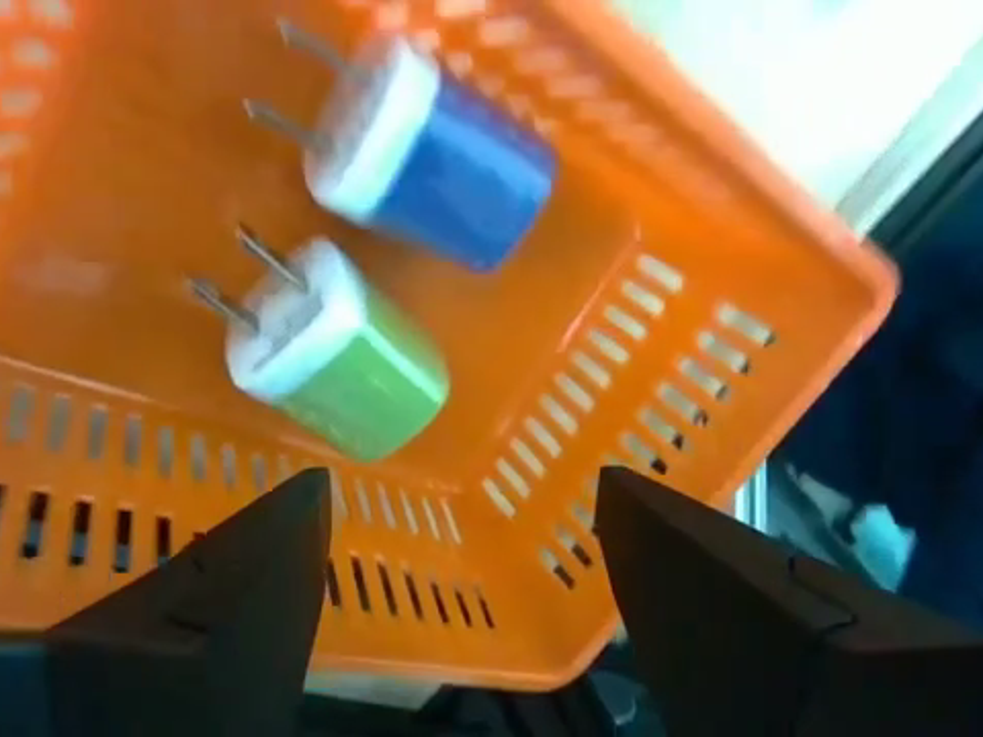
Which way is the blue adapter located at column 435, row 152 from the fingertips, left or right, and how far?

0.6 centimeters to the left

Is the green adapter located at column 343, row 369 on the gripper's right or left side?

Left

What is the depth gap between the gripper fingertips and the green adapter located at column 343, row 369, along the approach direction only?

~2.1 centimeters

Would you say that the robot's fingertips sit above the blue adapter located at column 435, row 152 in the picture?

No

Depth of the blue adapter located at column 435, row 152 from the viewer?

~10.3 centimeters

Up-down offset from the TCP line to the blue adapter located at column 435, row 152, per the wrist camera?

5.3 centimeters up

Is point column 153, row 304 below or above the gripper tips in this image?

Above

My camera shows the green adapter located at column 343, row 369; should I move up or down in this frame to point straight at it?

Up

